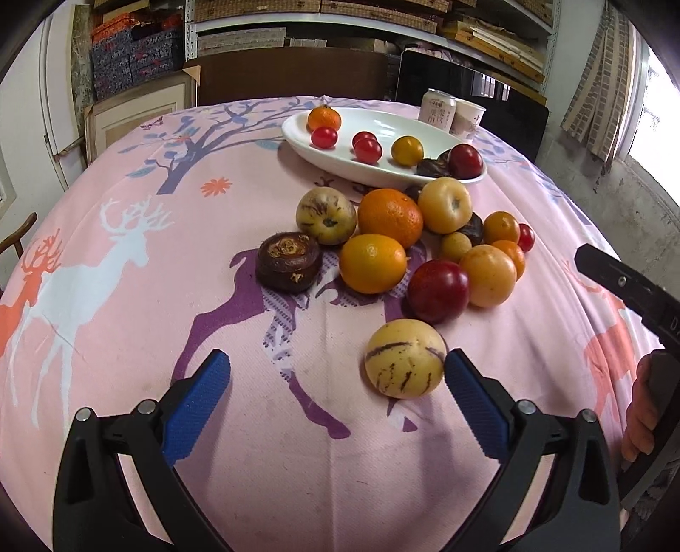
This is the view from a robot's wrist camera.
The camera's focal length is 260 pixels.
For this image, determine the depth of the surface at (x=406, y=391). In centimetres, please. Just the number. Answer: 11.0
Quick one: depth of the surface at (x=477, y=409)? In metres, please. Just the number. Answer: 0.077
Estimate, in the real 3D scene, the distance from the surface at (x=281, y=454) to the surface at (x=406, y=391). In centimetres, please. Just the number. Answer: 6.6
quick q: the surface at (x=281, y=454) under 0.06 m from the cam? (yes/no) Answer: no
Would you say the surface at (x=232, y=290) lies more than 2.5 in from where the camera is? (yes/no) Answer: yes
